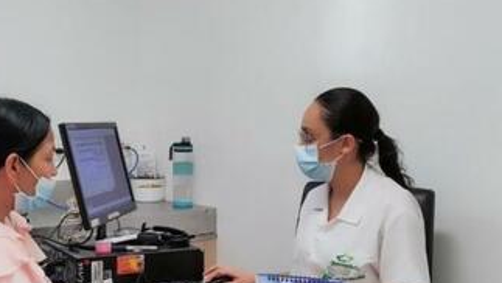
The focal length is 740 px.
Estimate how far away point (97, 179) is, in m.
2.127
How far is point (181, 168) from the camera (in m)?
3.104
